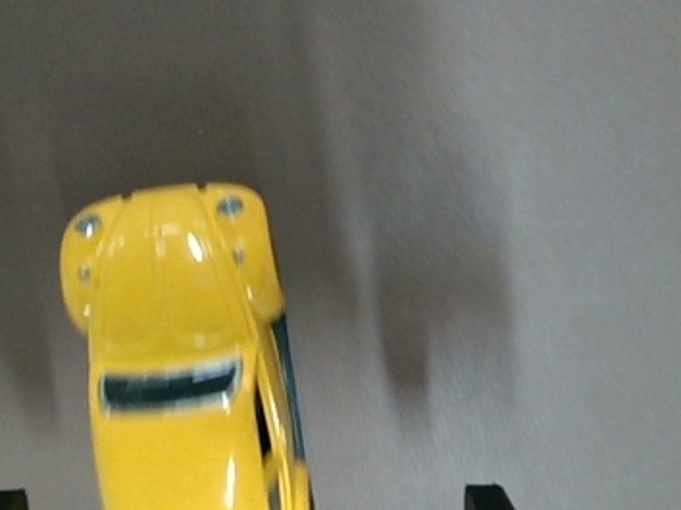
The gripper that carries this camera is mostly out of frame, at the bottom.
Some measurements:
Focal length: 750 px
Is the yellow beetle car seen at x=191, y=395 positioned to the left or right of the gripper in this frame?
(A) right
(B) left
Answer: (B)
